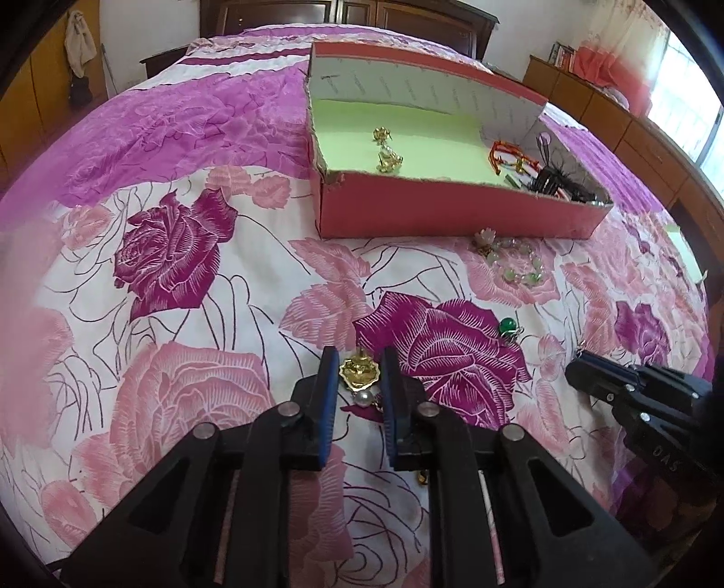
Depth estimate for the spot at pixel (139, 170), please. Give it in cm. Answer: About 16.6 cm
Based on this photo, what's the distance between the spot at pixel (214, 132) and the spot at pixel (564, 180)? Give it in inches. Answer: About 12.6 in
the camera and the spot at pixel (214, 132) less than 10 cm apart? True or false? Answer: False
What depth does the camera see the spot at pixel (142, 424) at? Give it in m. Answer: About 0.075 m
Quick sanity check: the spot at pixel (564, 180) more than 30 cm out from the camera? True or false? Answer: False
